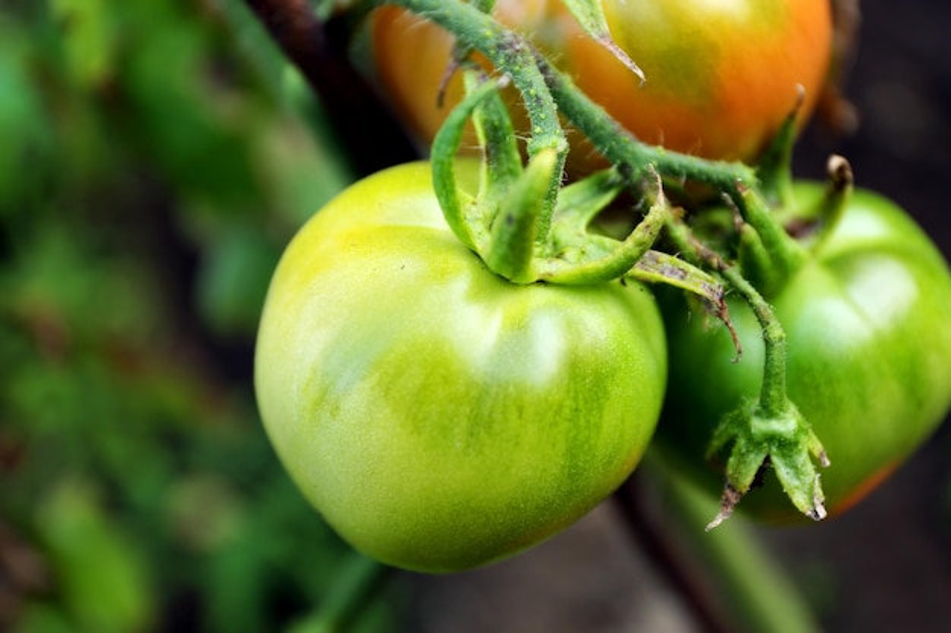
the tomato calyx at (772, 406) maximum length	55 mm
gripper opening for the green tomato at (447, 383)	66 mm
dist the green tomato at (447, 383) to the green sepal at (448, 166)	35 mm
